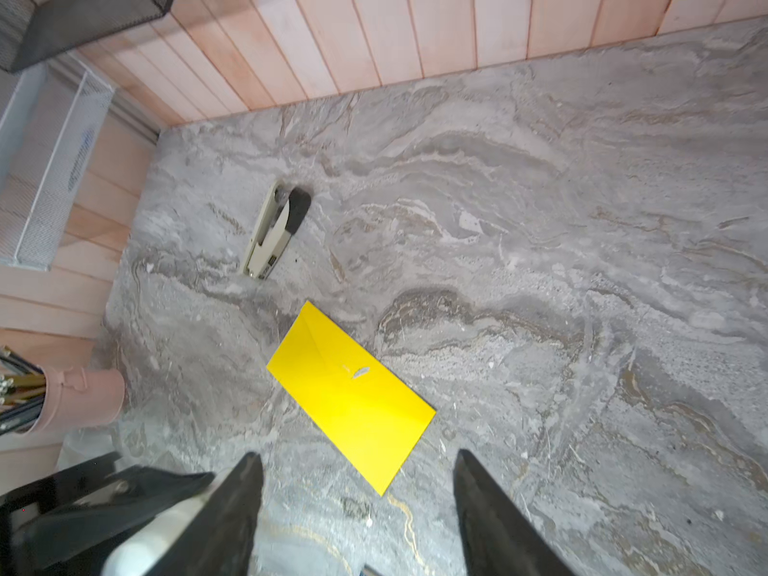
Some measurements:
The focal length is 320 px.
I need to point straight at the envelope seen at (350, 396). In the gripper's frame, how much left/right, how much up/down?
Left 0.2 cm, then down 21.5 cm
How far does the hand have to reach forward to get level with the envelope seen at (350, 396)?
About 24.3 cm
